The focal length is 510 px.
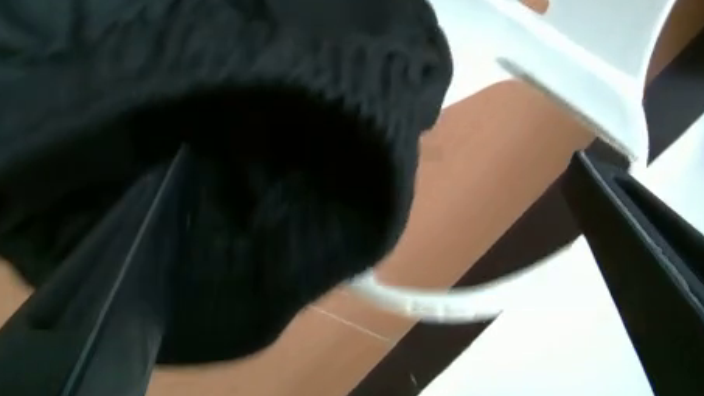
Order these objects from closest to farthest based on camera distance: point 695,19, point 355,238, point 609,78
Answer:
1. point 355,238
2. point 609,78
3. point 695,19

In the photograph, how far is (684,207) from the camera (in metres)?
0.60

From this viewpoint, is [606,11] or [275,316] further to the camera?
[606,11]

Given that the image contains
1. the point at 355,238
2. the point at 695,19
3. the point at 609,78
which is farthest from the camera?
the point at 695,19

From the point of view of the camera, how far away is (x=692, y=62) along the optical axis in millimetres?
658

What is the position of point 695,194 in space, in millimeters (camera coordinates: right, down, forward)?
(406, -4, 598)

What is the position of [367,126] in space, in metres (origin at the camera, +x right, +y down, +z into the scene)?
(0.004, -0.017, 0.119)

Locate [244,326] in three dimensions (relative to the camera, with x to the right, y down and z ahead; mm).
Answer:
(-32, 39, 154)

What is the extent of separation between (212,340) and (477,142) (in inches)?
20.71

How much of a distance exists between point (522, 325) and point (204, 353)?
0.61m

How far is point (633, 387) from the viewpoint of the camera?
56.3 centimetres

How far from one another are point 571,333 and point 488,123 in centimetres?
28.1

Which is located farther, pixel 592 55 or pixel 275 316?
pixel 592 55

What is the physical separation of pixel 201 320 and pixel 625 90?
0.19 m

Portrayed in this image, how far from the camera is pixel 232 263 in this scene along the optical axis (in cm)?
15.5

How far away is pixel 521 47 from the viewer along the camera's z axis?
24.4 cm

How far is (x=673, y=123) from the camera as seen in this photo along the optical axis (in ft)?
2.11

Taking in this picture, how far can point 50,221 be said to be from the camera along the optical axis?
153mm

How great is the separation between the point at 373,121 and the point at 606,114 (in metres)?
0.13

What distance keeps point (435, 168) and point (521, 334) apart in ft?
0.84

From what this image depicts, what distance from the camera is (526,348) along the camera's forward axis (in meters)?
0.67

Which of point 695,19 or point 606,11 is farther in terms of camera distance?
point 695,19

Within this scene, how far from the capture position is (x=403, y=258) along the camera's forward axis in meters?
0.69
